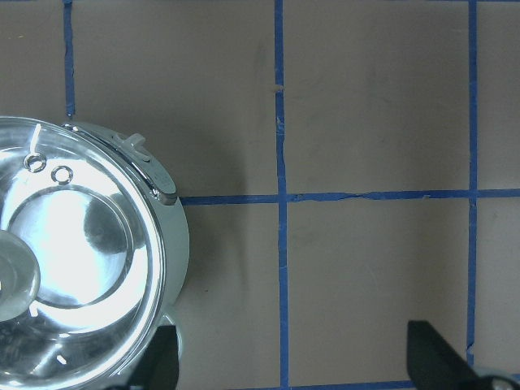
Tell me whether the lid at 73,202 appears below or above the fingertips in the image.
Above
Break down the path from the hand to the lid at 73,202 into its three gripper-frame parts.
Left 213 mm / up 28 mm / forward 243 mm
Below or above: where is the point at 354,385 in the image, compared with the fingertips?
Below
